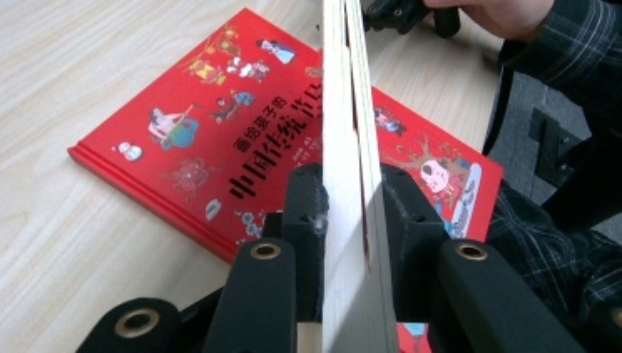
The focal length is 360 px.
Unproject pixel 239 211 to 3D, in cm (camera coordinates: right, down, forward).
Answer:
(-4.1, 2.0, 21.2)

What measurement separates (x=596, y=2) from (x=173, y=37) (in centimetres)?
34.9

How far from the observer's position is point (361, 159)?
10.8 centimetres

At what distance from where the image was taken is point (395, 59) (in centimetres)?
32.8

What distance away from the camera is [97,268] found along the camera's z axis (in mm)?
189

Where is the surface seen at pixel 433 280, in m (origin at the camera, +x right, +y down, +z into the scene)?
(0.027, 0.022, 0.079)

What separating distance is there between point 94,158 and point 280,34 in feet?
0.543

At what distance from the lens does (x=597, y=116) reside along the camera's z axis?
342 millimetres

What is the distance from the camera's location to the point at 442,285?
7.4cm

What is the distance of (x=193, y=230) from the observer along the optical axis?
20.1cm

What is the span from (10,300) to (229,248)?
0.339 feet

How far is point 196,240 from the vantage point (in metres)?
0.204

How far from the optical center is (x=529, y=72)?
0.335 metres

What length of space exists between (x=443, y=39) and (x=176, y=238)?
31.5 centimetres

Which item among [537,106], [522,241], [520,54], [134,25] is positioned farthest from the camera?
[537,106]

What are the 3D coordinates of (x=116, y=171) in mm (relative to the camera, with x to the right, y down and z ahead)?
(-109, -3, 204)

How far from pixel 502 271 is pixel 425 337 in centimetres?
16.1

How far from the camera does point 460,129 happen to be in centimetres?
30.8

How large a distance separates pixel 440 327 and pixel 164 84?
0.224 m

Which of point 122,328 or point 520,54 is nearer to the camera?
point 122,328

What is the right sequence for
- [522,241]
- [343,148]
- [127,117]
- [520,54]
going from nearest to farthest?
[343,148] → [127,117] → [522,241] → [520,54]

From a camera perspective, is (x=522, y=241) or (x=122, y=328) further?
(x=522, y=241)
